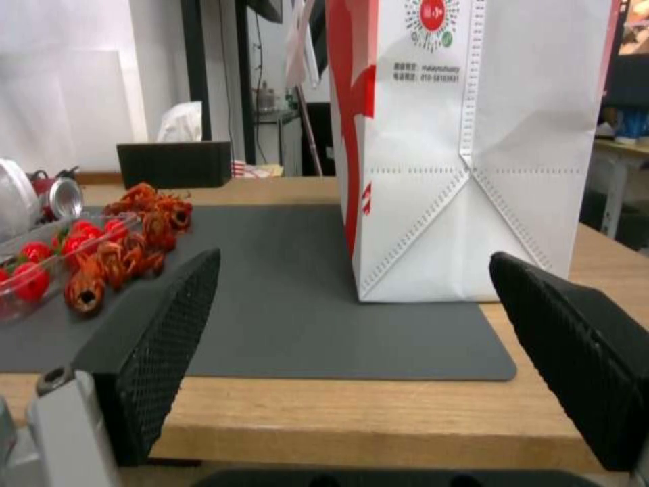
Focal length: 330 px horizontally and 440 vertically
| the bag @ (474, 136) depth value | 10.6 inches |
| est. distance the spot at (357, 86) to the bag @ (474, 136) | 4.1 inches |
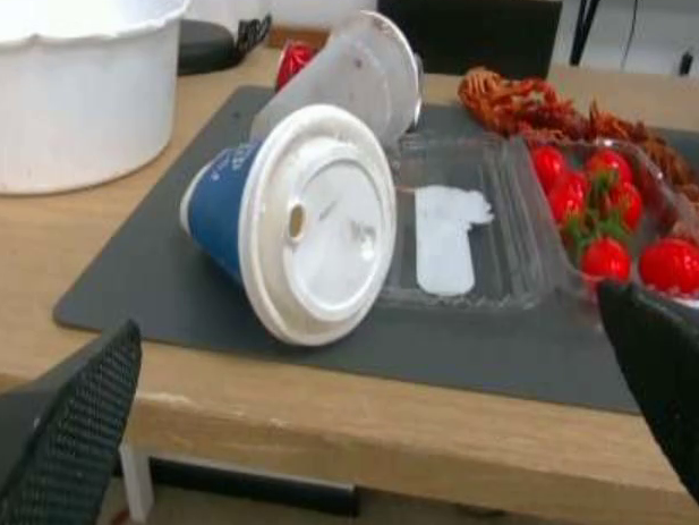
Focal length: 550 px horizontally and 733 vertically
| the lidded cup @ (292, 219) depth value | 9.6 inches |
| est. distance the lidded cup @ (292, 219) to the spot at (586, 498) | 5.9 inches |
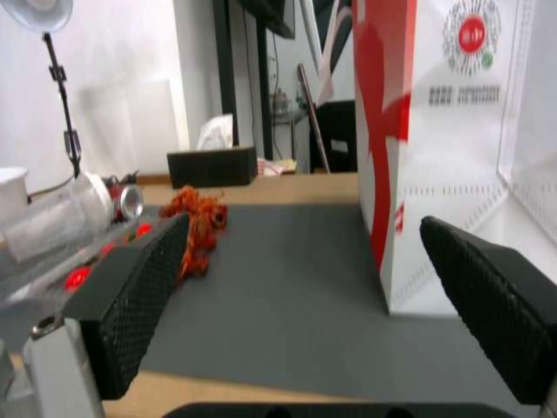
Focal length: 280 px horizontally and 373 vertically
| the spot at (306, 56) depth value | 102.1 inches |
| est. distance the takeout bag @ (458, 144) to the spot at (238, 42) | 38.1 inches |
